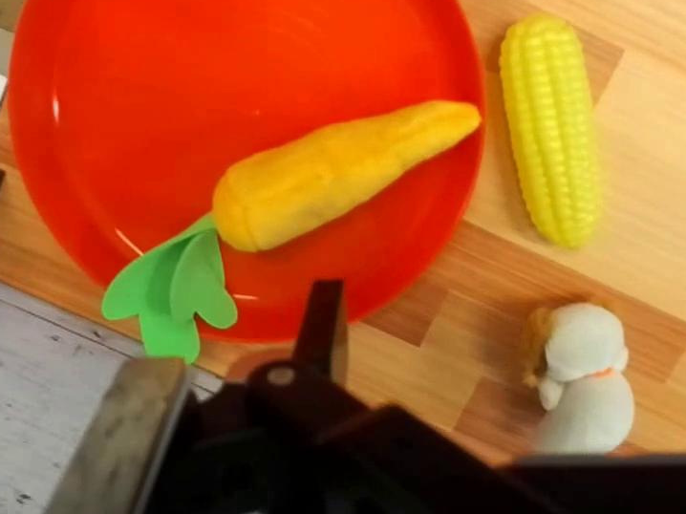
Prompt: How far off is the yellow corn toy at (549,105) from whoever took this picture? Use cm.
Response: 26.2 cm.

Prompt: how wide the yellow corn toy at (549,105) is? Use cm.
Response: 3.1 cm.

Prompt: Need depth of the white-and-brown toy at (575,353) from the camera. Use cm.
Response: 27.8 cm.

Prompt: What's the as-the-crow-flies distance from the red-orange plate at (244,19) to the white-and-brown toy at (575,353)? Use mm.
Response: 187 mm.

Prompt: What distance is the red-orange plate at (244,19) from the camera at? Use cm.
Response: 27.9 cm.

